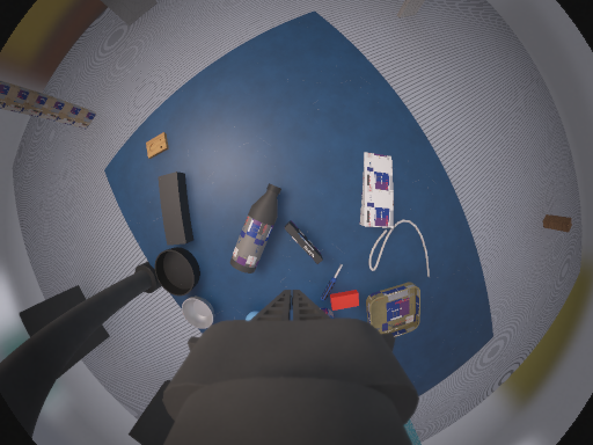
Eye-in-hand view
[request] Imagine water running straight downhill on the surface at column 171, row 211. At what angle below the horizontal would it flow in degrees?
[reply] 0 deg.
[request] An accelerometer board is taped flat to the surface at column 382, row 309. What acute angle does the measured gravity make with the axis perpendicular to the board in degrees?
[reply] 0 deg.
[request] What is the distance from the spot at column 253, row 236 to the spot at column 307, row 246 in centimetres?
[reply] 11 centimetres.
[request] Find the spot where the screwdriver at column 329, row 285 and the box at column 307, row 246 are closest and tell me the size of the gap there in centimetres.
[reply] 6 centimetres.
